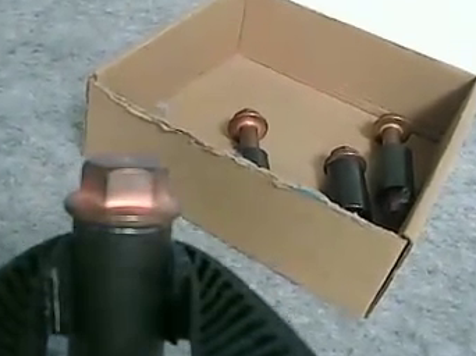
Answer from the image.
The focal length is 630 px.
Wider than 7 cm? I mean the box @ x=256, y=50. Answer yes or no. yes
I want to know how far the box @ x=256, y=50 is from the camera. About 40.1 cm from the camera.
